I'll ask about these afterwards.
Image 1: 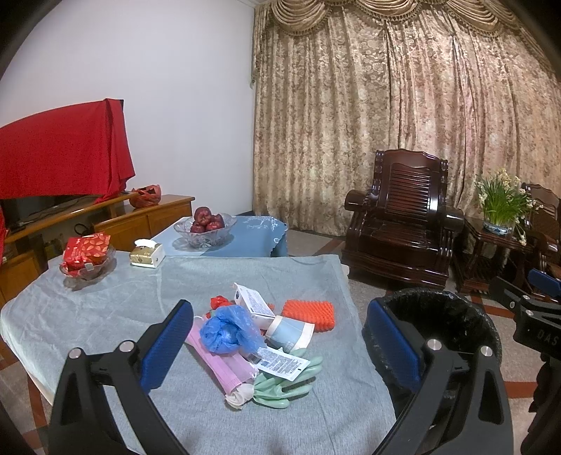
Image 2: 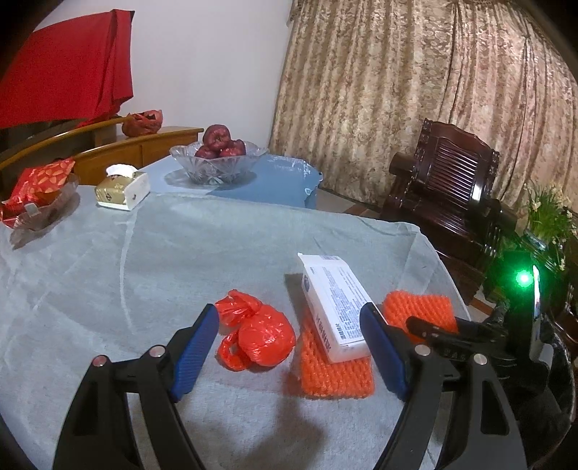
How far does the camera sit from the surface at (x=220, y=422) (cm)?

12.6 cm

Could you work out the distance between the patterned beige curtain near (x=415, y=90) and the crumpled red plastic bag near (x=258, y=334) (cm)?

209.1 cm

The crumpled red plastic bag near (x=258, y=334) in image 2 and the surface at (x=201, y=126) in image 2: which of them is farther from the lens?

The surface at (x=201, y=126) in image 2

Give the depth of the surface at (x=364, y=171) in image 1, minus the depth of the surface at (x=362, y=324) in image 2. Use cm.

184.2 cm

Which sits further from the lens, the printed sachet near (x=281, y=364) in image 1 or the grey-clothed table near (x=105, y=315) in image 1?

The grey-clothed table

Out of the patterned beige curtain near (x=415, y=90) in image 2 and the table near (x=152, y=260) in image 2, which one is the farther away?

The patterned beige curtain

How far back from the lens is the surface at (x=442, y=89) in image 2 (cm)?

112.1 cm

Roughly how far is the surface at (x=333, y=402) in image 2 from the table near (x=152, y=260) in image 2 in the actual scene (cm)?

27.7 cm

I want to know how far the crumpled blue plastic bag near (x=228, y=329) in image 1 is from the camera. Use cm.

31.1 cm

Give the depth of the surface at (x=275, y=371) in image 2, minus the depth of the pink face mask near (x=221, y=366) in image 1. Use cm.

-10.4 cm

